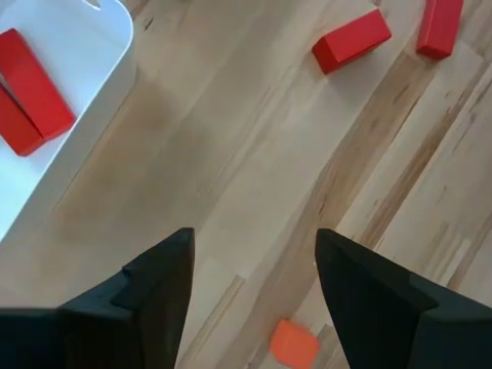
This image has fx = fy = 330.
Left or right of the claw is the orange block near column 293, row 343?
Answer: right
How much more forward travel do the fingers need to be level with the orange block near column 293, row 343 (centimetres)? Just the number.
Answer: 12.9
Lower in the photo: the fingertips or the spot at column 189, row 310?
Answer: the spot at column 189, row 310
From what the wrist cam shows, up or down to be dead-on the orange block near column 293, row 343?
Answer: down
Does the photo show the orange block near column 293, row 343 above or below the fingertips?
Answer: below
